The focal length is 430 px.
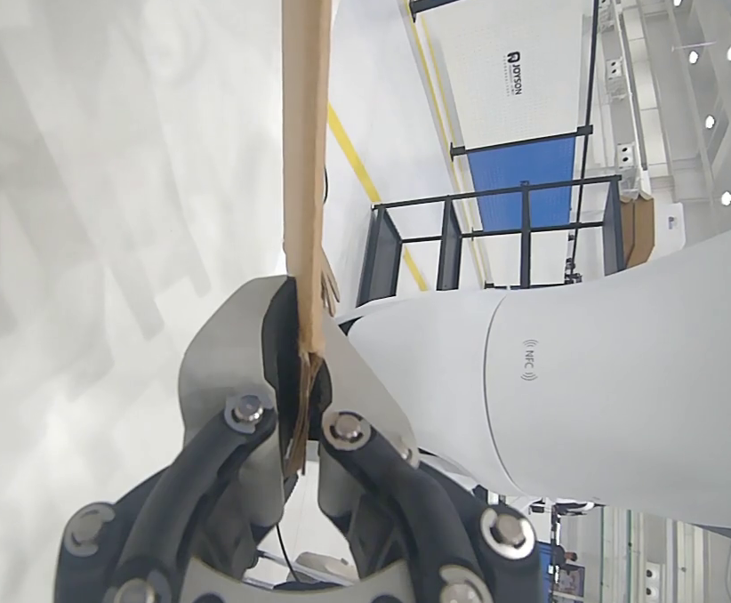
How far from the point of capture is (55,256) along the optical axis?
7.18 inches

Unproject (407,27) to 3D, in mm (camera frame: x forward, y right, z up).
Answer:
(2960, 287, 1860)

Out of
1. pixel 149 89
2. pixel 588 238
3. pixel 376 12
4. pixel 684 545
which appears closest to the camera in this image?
pixel 149 89

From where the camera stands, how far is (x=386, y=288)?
2285 mm

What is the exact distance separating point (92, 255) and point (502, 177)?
4.116 metres

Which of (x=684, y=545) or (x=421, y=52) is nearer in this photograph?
(x=421, y=52)

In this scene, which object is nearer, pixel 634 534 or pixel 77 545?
pixel 77 545

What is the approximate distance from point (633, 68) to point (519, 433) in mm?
5583

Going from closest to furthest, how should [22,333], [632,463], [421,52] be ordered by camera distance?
[22,333], [632,463], [421,52]

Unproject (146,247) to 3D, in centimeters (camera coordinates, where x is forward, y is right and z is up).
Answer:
(23.6, -12.8, 3.2)

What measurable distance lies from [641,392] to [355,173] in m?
1.889

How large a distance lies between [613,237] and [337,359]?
198.7cm

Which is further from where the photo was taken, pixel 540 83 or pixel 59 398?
pixel 540 83

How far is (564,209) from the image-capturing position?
10.203ft

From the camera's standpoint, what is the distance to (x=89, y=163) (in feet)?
0.657

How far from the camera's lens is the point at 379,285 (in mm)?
2208

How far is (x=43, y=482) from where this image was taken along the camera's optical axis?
171mm

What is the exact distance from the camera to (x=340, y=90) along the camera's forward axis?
195.8 centimetres

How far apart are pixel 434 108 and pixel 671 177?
306.7 centimetres

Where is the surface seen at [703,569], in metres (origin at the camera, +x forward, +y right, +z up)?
(4.125, 3.213, -2.526)

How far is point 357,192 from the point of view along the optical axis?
6.893 feet

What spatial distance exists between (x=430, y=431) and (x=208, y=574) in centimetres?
39.9

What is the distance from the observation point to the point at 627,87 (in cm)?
453.4
